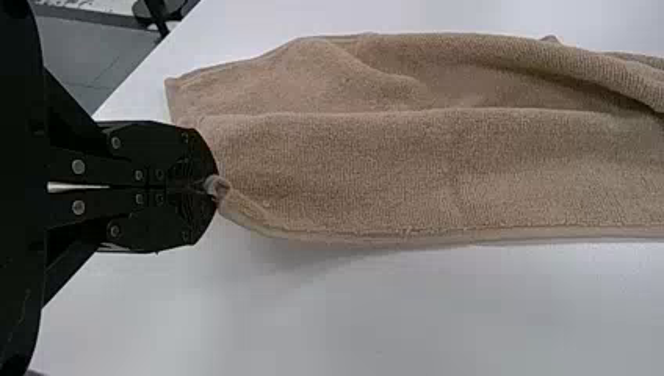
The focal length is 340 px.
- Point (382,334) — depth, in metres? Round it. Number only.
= 0.21
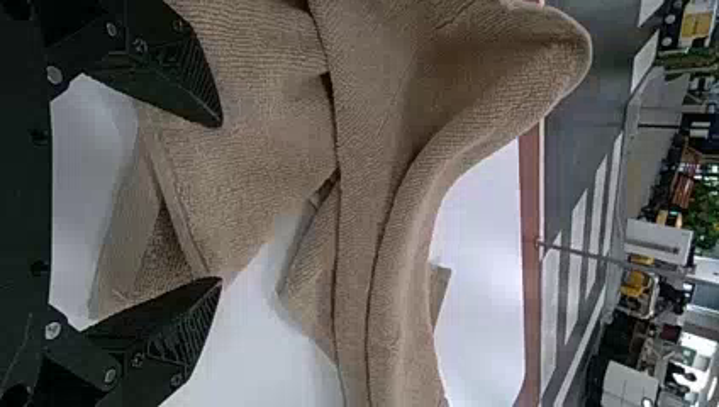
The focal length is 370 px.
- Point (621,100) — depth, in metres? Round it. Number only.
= 5.13
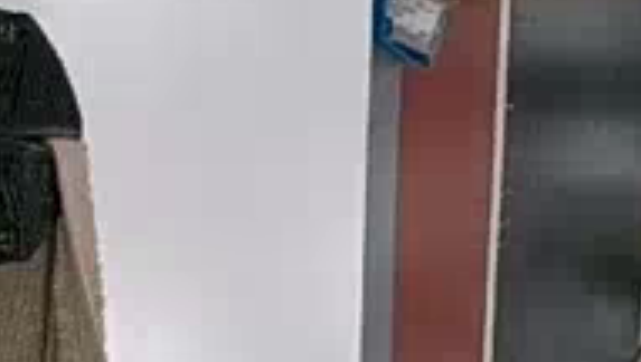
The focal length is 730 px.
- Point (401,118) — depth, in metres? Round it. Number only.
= 2.34
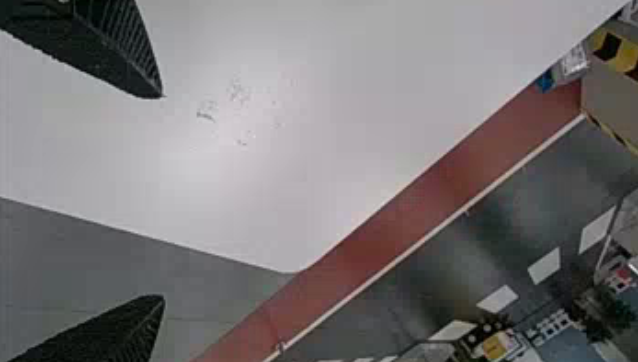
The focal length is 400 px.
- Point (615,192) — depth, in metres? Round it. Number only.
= 5.02
